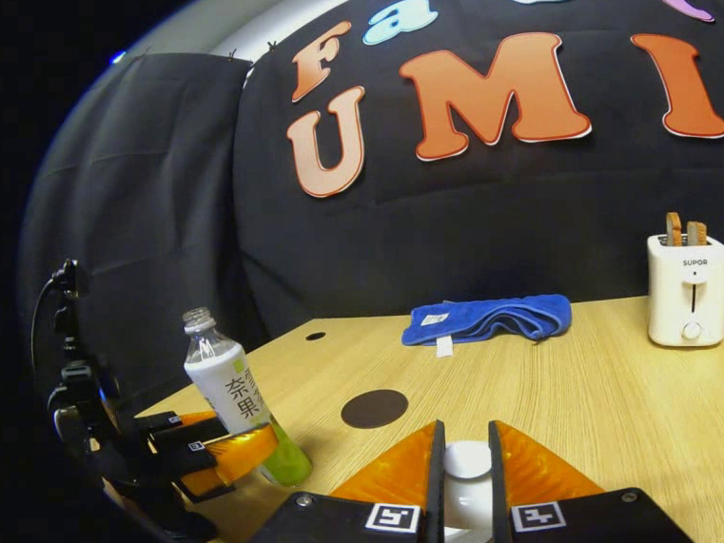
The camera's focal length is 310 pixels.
Find the white toaster. Give the pixel, then the depth in cm.
(688, 301), 20.0 centimeters
I'm trying to tell which is farther from the camera, the folded blue towel or the surface at (326, 506).
the folded blue towel
